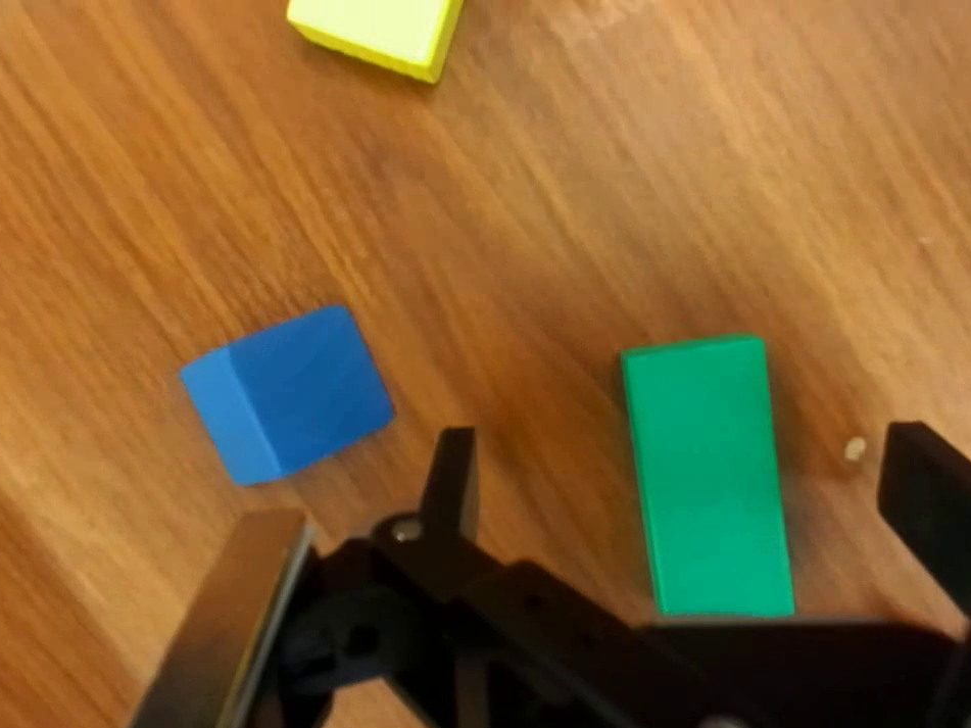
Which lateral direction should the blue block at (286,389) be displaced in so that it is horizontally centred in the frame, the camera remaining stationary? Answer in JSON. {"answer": "right"}
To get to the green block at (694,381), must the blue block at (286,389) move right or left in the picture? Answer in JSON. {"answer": "right"}
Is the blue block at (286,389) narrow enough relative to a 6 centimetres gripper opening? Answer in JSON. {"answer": true}
